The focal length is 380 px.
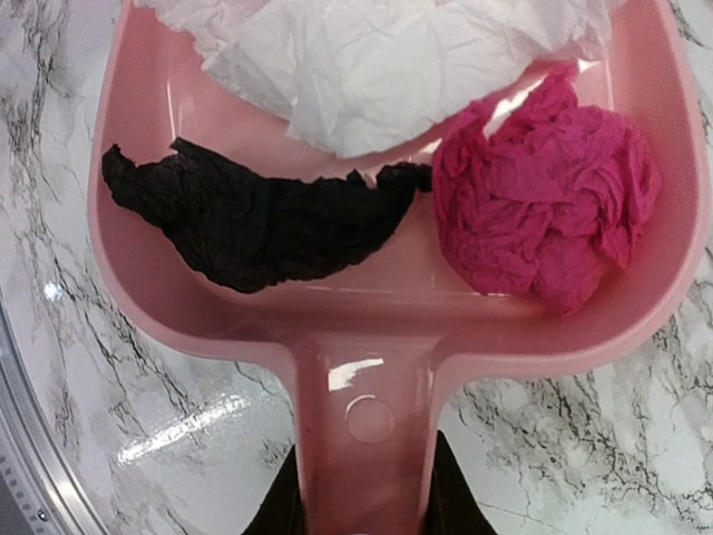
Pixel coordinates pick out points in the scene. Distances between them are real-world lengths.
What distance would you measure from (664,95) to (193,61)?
12.7 centimetres

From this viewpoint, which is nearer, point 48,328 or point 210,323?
point 210,323

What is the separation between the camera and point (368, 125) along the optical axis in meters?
0.084

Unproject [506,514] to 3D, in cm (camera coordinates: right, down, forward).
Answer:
(6.6, 10.3, 12.6)

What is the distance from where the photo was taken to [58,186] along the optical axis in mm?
175

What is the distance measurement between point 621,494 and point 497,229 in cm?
14.7

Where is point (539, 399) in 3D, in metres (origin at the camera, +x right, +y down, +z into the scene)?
(0.073, 0.051, 0.127)

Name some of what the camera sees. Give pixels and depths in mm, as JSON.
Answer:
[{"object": "magenta scrap", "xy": [553, 205], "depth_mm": 66}, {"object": "white scrap", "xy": [369, 78], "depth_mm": 79}, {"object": "black scrap", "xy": [262, 229], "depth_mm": 80}, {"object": "pink dustpan", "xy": [369, 334], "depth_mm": 71}]

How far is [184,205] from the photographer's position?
8.1 centimetres

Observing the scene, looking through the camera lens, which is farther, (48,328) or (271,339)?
(48,328)

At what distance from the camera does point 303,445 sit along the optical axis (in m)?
0.065

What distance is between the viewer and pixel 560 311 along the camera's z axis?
2.91 inches

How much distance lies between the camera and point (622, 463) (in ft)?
0.386

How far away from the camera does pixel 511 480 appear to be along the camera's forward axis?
0.416ft

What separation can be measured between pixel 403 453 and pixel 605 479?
0.124 meters

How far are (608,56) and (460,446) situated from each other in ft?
0.456

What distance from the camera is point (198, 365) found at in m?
0.152

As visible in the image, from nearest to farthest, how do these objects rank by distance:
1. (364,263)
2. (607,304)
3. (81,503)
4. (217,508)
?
(607,304) → (364,263) → (217,508) → (81,503)
